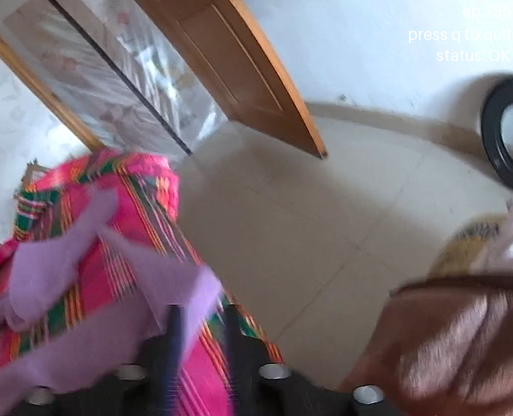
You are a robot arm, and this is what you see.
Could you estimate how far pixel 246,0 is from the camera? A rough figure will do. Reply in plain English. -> Relative to the camera, pixel 246,0 sits at a depth of 48 in.
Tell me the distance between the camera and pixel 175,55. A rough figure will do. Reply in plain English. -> In camera coordinates, pixel 175,55 has a depth of 71 in.
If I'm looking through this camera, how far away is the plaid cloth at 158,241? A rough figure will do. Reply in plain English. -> The camera depth at the plaid cloth at 158,241 is 12 in.
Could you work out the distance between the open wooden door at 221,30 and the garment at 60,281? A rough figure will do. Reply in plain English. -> The straight-line distance between the open wooden door at 221,30 and the garment at 60,281 is 46 in.
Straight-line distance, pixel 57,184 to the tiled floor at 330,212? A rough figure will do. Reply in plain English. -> Pixel 57,184 and the tiled floor at 330,212 are 36 in apart.
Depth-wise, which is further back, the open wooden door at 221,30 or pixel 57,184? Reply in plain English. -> Of the open wooden door at 221,30 and pixel 57,184, the one sitting further away is the open wooden door at 221,30.
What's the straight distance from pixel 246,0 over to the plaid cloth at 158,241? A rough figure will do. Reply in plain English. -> The direct distance between pixel 246,0 and the plaid cloth at 158,241 works out to 55 in.
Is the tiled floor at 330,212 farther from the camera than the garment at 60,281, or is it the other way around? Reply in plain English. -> Measured from the camera, the farther of the tiled floor at 330,212 and the garment at 60,281 is the tiled floor.
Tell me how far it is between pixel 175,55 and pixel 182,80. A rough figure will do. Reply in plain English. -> A straight line from pixel 175,55 to pixel 182,80 would be 7 in long.
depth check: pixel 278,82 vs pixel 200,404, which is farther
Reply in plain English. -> Between pixel 200,404 and pixel 278,82, the one that lies farther from the camera is pixel 278,82.
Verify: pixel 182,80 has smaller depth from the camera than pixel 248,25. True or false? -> false
